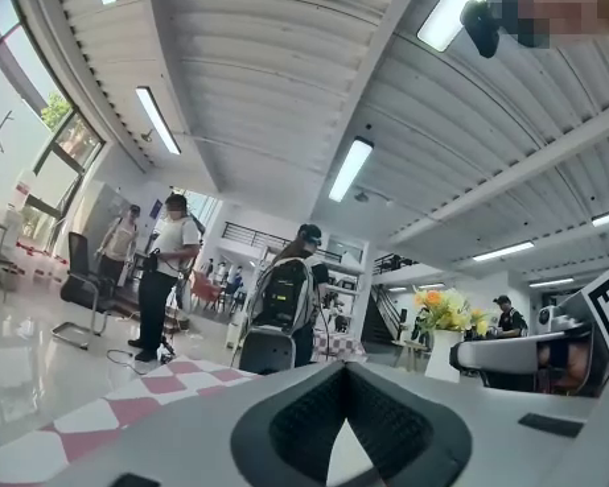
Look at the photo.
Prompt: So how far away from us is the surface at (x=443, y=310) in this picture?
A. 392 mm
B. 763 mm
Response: A.

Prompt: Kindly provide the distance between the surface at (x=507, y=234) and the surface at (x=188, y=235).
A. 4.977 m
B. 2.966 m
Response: A.

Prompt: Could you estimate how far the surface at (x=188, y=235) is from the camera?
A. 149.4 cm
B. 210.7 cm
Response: B.

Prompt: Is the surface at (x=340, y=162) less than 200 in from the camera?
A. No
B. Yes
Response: B.

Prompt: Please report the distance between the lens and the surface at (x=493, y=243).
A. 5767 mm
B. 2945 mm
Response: B.

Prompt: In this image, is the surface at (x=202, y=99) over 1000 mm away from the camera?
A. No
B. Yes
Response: B.

